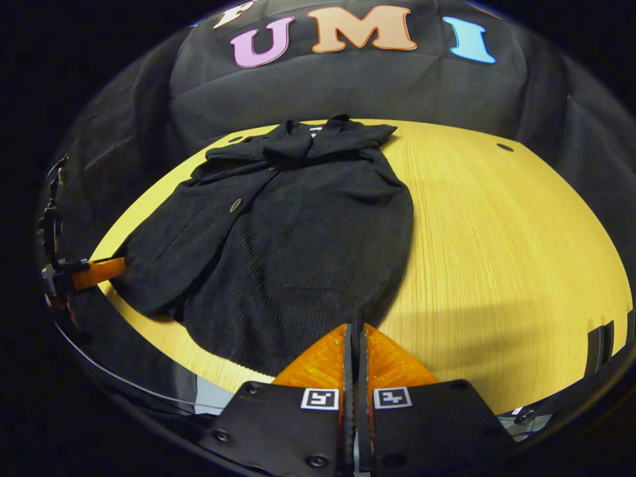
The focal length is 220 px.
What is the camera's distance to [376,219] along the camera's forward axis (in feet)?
0.72

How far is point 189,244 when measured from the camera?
22.7cm

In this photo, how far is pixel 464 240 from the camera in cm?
18.0

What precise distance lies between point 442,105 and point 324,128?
0.45 m

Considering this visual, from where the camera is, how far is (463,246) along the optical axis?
17.5 cm

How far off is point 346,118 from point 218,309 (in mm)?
519

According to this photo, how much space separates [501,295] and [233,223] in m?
0.28

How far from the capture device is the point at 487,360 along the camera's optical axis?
94mm

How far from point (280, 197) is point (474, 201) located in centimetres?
24.9

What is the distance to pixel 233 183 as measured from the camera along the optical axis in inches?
12.64

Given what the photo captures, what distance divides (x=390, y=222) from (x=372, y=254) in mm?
48

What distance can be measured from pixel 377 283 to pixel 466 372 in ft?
0.34

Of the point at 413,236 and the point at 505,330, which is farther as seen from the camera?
the point at 413,236

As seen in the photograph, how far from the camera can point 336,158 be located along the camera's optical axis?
33.1cm

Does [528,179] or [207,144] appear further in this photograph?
[207,144]

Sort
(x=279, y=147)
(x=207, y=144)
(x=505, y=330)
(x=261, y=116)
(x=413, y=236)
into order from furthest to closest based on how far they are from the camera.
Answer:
(x=207, y=144)
(x=261, y=116)
(x=279, y=147)
(x=413, y=236)
(x=505, y=330)

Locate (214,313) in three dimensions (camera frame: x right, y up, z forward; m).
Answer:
(-0.092, -0.069, 0.163)

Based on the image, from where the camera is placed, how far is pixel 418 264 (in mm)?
170

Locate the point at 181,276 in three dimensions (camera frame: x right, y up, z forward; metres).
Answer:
(-0.141, -0.039, 0.189)

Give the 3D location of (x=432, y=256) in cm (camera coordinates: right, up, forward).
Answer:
(10.0, -1.6, 17.4)

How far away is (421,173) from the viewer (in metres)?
0.29

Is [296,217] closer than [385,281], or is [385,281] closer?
[385,281]

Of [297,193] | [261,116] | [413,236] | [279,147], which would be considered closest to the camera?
[413,236]
